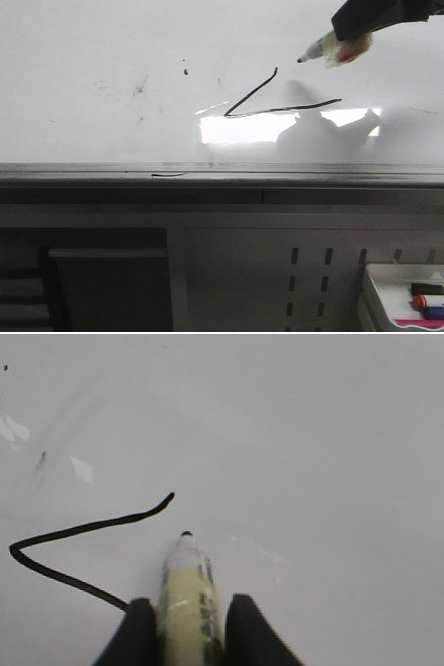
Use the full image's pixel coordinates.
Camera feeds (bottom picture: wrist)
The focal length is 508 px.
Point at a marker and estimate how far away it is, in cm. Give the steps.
Position in the image: (188, 615)
Edges: (162, 647), (223, 644)
Size in the image = sqrt((223 - 162)**2 + (647 - 644)**2) = 61 px
Real size ~ 1.3 cm
Distance = focal length * real size / size in the image = 508 * 1.3 / 61 = 10.8 cm
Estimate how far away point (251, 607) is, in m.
0.109
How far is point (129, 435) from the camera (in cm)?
21.6
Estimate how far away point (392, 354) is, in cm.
18.6
